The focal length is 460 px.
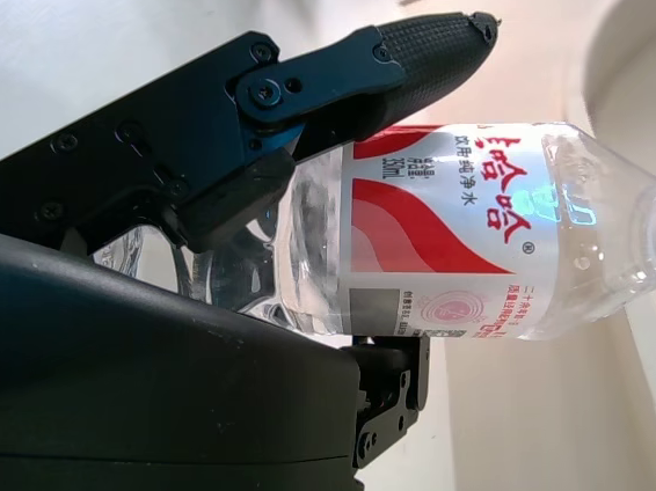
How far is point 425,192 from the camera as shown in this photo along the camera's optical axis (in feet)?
0.330

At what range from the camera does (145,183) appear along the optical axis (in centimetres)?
7.4

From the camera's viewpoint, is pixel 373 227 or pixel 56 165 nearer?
pixel 56 165

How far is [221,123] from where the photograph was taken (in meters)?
0.079

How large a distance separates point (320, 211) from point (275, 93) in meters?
0.031

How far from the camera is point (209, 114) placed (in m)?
0.078

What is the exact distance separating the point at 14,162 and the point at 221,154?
3.1 centimetres

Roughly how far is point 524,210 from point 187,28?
0.667 ft

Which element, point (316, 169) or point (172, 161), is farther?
point (316, 169)

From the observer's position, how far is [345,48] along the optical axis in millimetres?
86

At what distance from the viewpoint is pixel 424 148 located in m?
0.106

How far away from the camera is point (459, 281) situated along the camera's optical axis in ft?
0.329

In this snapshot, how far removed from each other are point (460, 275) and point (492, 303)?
1.2 cm

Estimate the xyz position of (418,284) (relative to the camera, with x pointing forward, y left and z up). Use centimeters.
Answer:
(10.1, -2.0, -0.9)

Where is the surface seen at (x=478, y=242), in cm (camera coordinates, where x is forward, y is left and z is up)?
(9.8, -3.2, 0.1)

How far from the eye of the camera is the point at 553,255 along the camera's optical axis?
98 mm

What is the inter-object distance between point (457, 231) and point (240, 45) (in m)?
0.057

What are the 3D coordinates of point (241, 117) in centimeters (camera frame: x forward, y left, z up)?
(8.1, 1.5, 2.3)

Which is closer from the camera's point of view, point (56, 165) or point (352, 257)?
point (56, 165)

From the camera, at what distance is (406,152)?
0.105 metres

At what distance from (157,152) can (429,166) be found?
59mm
